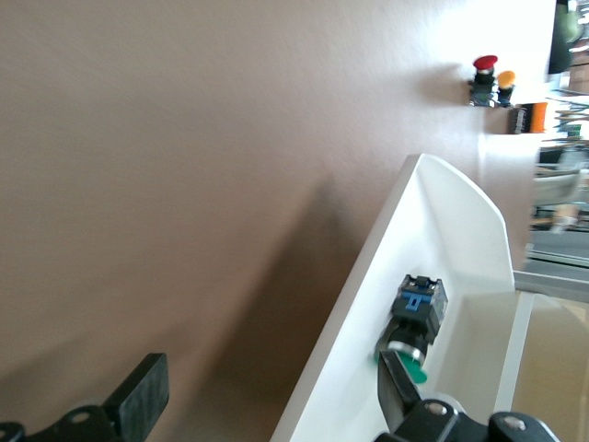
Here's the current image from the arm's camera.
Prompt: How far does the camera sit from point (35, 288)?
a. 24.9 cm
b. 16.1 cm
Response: b.

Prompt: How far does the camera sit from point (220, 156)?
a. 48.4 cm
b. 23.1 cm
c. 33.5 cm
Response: b.

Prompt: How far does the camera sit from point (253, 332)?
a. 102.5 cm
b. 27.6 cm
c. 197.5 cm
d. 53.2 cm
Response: b.

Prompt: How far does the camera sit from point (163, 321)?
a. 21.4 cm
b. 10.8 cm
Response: a.

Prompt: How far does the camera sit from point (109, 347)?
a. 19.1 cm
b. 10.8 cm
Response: a.

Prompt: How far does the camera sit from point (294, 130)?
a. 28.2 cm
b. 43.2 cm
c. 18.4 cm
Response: a.

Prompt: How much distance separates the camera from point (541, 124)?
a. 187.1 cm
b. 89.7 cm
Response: b.

